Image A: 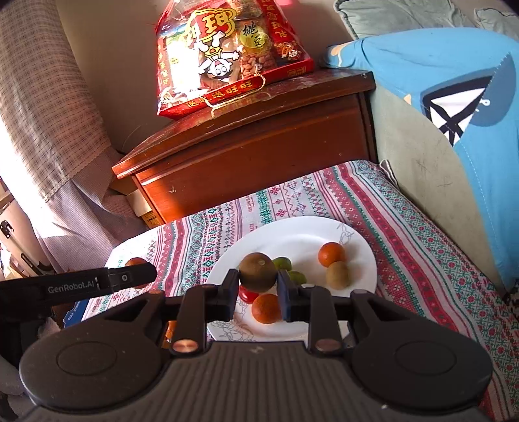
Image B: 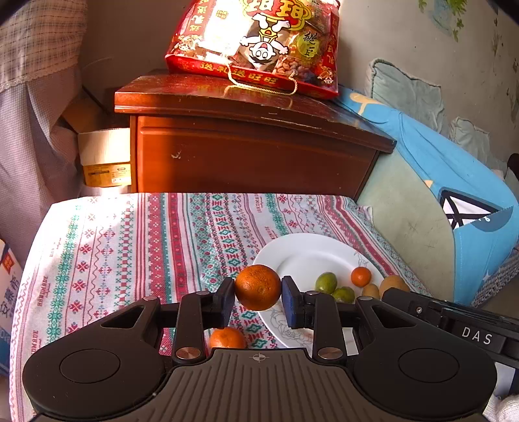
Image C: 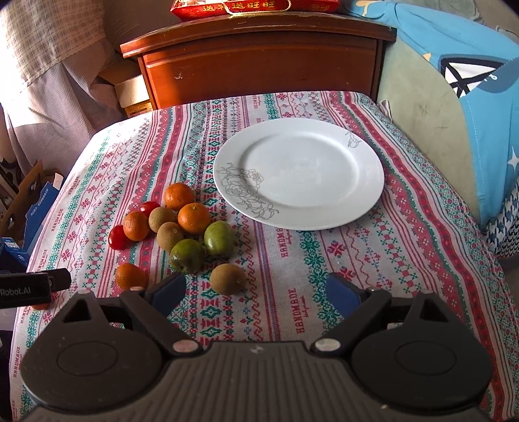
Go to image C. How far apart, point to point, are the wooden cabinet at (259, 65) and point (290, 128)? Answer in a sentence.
distance from the wooden cabinet at (259, 65) to point (290, 128) is roughly 14.7 cm
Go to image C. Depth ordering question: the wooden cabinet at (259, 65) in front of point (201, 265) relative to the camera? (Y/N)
N
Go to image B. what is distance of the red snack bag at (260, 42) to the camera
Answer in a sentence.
The camera's distance to the red snack bag at (260, 42) comes out to 39.3 cm.
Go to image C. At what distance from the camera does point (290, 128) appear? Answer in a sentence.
The distance between the lens and point (290, 128) is 32.4 cm.
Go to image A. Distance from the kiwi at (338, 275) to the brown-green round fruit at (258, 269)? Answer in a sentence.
Taking depth into account, the brown-green round fruit at (258, 269) and the kiwi at (338, 275) are 11.8 cm apart.
